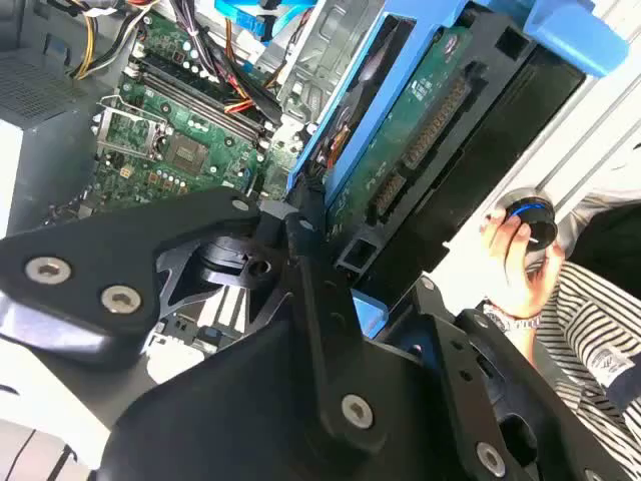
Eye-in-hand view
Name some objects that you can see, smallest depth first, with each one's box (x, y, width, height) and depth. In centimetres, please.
- green computer motherboard: [82, 13, 216, 203], 44.6 cm
- wristwatch: [483, 302, 58, 31], 54.0 cm

